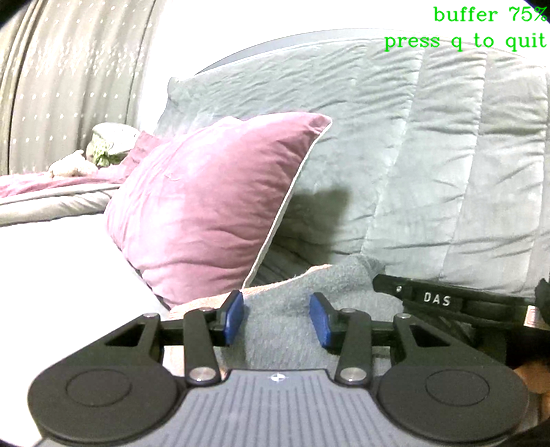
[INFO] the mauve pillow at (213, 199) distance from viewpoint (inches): 14.5
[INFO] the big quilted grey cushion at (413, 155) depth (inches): 15.4
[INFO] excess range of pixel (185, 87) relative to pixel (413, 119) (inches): 27.5
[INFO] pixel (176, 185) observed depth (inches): 16.7
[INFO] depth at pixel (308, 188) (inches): 20.7
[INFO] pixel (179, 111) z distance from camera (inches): 43.4
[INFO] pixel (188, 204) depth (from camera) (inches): 15.2
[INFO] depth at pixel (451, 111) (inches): 13.5
